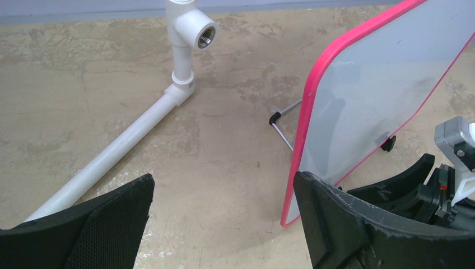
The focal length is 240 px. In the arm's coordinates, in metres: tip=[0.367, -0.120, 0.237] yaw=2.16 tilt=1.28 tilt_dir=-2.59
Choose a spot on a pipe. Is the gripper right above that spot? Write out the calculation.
Pipe: pixel (192, 28)
Going straight down, the gripper lands at: (214, 218)
Offset right in the image ≈ -0.038 m
Offset up in the image ≈ 0.171 m
Image right, in the arm's axes = (cos(yaw), sin(yaw)) = (cos(2.16), sin(2.16)) = (-0.556, 0.831)
Image up, in the arm's axes = (-sin(yaw), cos(yaw)) = (-0.831, -0.556)
Move = offset right × image right + offset up × image up = -0.038 × (-0.556, 0.831) + 0.171 × (-0.831, -0.556) = (-0.121, -0.127) m
Target = tip + move = (0.367, -0.120) + (-0.121, -0.127) = (0.246, -0.247) m
Length of the move = √((-0.121)² + (-0.127)²) = 0.175 m
Lined up (within 0.02 m)? 0.175 ≥ 0.02, so no
